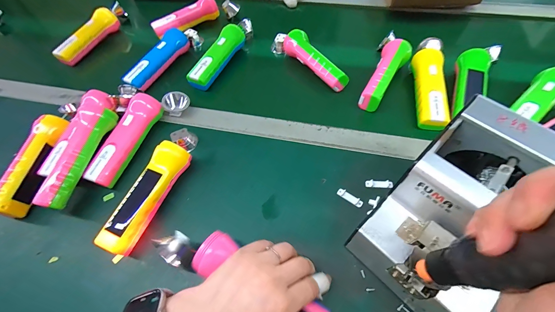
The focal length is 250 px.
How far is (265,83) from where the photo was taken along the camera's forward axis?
0.757 meters

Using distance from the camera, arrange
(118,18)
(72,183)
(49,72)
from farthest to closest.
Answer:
(49,72)
(118,18)
(72,183)

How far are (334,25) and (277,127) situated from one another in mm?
389

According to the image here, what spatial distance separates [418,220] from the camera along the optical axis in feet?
0.839

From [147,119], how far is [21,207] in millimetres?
214

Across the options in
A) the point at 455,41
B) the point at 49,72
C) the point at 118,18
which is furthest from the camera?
the point at 49,72

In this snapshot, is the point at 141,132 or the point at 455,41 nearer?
the point at 141,132

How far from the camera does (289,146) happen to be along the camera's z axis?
0.404 metres

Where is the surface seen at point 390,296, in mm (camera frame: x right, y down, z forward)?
(132, 164, 292)

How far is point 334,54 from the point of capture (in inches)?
26.98

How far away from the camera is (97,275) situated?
1.053ft

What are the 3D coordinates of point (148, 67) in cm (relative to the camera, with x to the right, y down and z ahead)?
(-24.5, -16.9, 47.6)

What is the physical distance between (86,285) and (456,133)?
472mm

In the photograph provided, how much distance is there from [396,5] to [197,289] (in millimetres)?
658

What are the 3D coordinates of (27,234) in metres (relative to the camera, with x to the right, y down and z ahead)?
(-0.342, 0.108, 0.343)

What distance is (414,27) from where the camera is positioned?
0.623 m

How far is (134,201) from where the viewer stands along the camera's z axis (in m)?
0.342

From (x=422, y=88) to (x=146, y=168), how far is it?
451 millimetres

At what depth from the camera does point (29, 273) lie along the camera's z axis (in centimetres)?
32.9

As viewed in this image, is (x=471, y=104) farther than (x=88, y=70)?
No

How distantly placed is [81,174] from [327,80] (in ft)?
1.356

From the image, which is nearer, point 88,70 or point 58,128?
point 58,128

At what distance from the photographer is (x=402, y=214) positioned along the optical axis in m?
0.261
